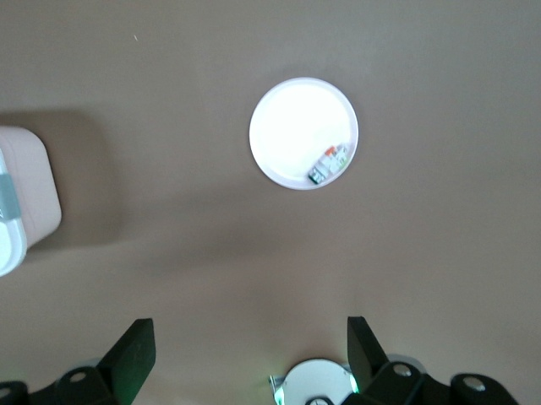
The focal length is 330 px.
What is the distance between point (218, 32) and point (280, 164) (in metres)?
0.240

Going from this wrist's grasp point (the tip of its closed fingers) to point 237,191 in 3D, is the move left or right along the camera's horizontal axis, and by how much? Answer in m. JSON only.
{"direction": "left", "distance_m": 0.052}

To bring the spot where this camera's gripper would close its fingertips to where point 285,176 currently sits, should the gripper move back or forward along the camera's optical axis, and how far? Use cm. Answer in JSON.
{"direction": "forward", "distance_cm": 42.0}

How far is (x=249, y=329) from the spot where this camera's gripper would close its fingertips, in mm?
543

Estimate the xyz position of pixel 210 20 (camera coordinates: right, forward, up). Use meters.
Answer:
(-0.101, 0.527, 0.298)

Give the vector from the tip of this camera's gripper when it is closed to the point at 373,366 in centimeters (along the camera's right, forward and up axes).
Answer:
(4.6, -5.1, 0.3)

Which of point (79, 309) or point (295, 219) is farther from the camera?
point (79, 309)

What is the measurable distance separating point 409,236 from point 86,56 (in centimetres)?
65.2

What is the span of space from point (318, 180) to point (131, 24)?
15.80 inches

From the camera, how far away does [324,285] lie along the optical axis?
2.105ft

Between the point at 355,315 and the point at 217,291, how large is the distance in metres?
0.281

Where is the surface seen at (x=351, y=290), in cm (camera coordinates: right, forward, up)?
(15.5, 64.4, -17.2)

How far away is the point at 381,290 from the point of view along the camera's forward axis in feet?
2.109

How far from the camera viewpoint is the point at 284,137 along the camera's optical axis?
570 millimetres

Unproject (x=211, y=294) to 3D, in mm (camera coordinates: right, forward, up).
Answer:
(-120, 649, -180)

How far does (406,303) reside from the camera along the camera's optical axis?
2.132ft

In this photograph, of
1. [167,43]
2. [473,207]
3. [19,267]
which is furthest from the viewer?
[19,267]

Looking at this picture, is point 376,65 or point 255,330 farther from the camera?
point 255,330

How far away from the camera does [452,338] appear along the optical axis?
2.195 ft

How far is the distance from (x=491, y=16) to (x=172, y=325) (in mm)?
796

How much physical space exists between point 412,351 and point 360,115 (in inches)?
19.55

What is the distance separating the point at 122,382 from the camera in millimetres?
118

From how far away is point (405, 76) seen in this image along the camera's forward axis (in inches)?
21.45

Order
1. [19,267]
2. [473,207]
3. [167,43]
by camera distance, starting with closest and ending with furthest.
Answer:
[167,43] < [473,207] < [19,267]

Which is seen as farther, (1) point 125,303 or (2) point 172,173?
(1) point 125,303

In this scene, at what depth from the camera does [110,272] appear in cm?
64.0

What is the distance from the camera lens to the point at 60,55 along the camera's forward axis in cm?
54.2
